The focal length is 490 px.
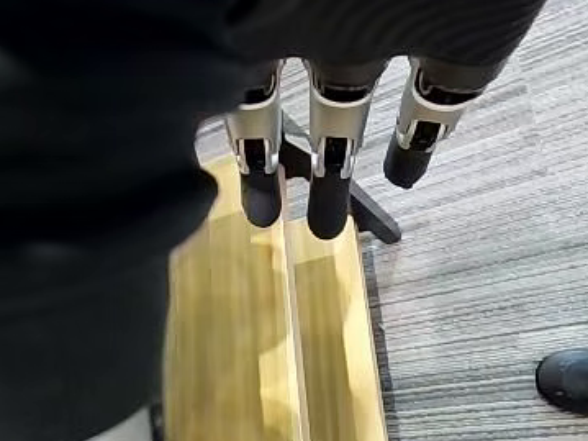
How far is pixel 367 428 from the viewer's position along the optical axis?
469 millimetres

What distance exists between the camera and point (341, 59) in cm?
7.7

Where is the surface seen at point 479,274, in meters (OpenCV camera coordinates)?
(0.210, 0.062, 0.554)

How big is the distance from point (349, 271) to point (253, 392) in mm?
223

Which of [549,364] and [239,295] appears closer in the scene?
[239,295]

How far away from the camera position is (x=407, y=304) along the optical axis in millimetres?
584

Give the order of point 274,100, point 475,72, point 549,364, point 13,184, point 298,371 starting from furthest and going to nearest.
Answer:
point 549,364 > point 298,371 > point 274,100 > point 475,72 > point 13,184

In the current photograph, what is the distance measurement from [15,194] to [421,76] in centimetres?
8.8

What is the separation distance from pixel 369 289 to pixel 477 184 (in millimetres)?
181

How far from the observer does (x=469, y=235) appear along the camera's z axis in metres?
0.572

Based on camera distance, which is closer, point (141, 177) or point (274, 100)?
point (141, 177)

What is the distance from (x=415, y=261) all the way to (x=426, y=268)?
16 mm

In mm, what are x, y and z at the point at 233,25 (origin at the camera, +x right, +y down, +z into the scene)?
(-7, -21, 55)

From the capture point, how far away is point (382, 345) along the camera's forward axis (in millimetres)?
585

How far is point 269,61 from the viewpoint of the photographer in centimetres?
7.0

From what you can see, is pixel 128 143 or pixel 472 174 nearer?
pixel 128 143

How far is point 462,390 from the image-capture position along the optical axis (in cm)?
52.7

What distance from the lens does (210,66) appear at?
0.053 metres

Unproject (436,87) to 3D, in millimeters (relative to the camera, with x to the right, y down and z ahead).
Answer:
(32, -30, 112)

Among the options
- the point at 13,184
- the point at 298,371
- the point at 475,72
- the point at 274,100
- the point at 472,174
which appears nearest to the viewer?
the point at 13,184

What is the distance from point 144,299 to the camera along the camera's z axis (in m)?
0.056
